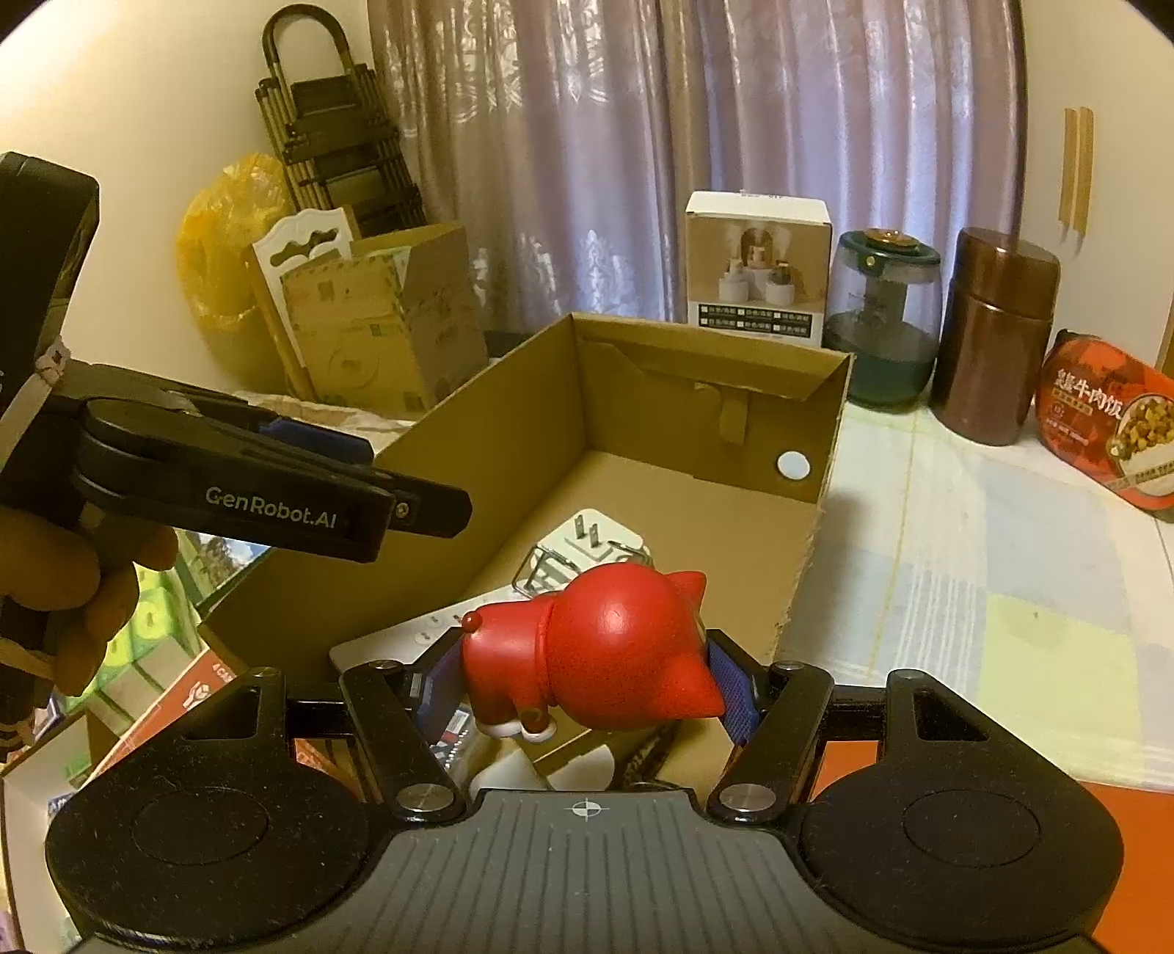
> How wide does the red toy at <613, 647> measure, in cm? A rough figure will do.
The true width of the red toy at <613, 647> is 4 cm.
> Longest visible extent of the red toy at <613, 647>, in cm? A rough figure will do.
At full length, the red toy at <613, 647> measures close to 5 cm.
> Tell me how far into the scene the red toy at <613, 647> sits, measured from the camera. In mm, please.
The red toy at <613, 647> lies at roughly 112 mm from the camera.
